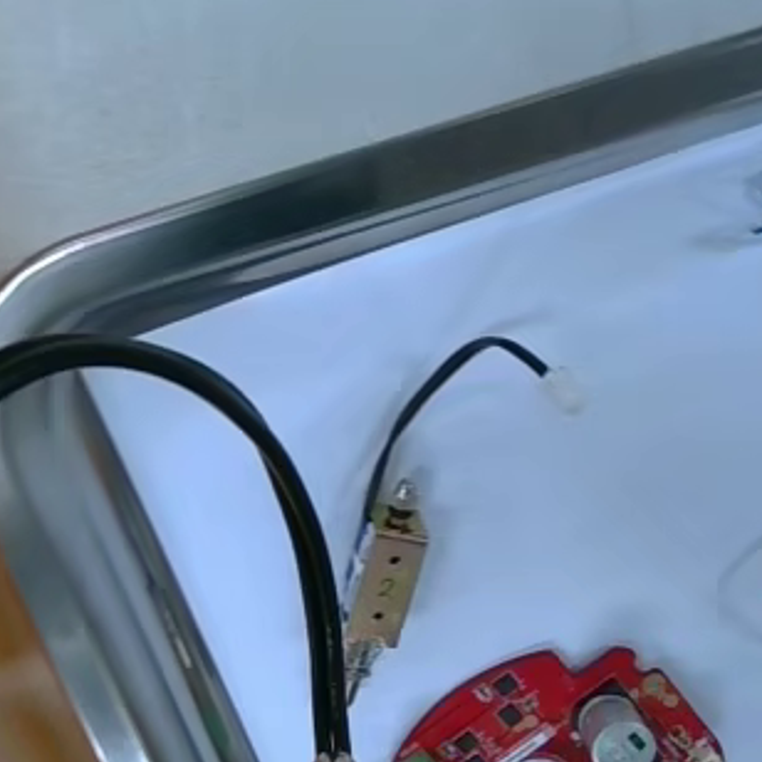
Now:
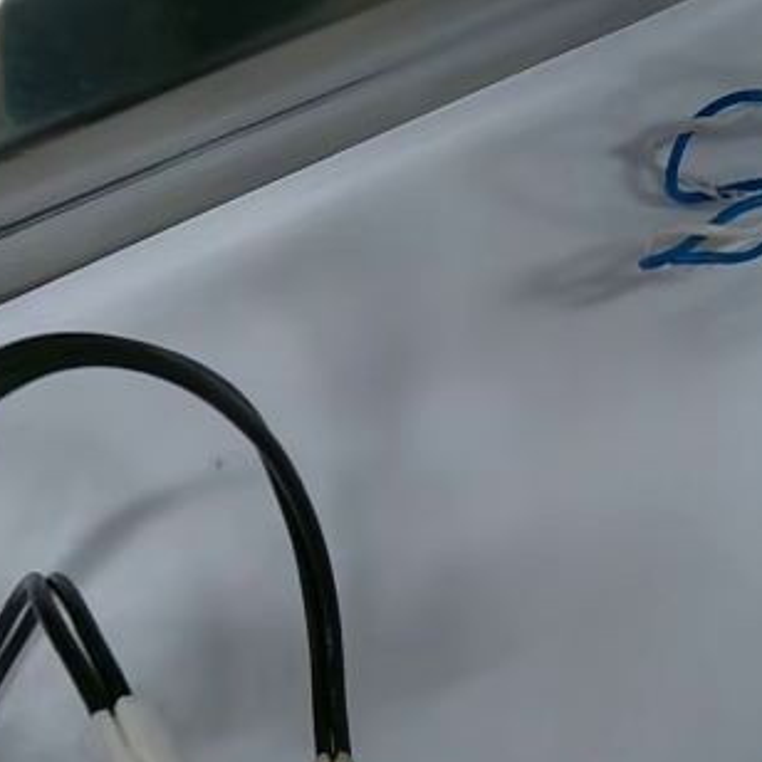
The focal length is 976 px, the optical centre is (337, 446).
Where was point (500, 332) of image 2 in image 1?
[679, 261]
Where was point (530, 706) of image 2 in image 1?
[664, 459]
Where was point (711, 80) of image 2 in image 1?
out of view
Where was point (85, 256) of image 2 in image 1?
[503, 204]
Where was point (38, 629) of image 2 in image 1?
[439, 383]
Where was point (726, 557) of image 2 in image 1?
out of view
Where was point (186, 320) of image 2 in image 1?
[539, 239]
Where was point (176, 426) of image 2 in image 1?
[524, 289]
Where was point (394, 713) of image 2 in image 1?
[597, 453]
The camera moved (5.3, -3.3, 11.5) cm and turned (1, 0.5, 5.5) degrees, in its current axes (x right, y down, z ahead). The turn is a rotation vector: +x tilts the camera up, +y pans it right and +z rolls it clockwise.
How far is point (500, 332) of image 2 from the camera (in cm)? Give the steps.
Same point in image 1: (679, 261)
Lens distortion: small
Without the rotation = (679, 261) rotated by (-1, -0.5, -5.5) degrees = (650, 248)
Disparity in x = 650 − 500 = 150 px
Pixels from centre = 650 − 337 = 313 px
Depth = (focal length × move right − pixels from centre × move ahead) / disparity = (976 × 5.3 − 313 × 11.5) / 150 = (5172.8 − 3599.5) / 150 = 1573.3 / 150 = 10.5 cm
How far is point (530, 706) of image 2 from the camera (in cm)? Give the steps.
Same point in image 1: (664, 459)
Lens distortion: small
Without the rotation = (664, 459) rotated by (-1, -0.5, -5.5) degrees = (655, 445)
Disparity in y = 445 − 706 = -261 px
Pixels from centre = 445 − 446 = -1 px
Depth = (focal length × move down − pixels from centre × move ahead) / disparity = (976 × (-3.3) − (-1) × 11.5) / (-261) = (-3220.8 − (-11.5)) / (-261) = -3209.3 / (-261) = 12.3 cm
